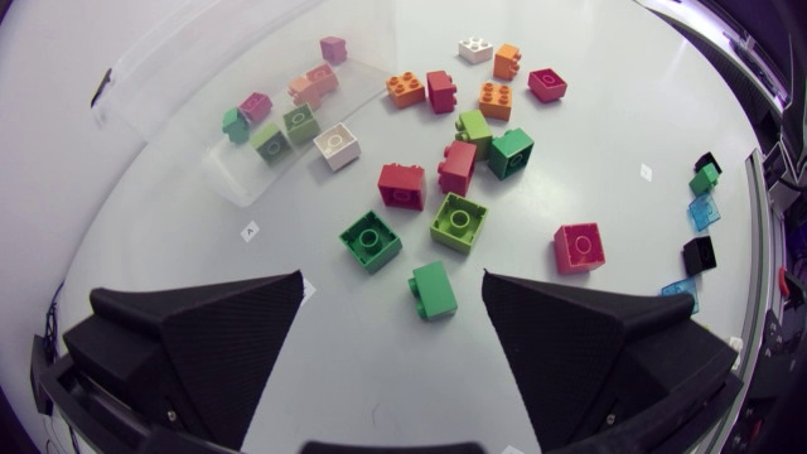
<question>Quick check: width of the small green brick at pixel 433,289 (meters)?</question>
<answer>The width across the small green brick at pixel 433,289 works out to 0.023 m.</answer>
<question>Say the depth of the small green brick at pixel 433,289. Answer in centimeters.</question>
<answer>The range from the camera to the small green brick at pixel 433,289 is 16.4 cm.</answer>
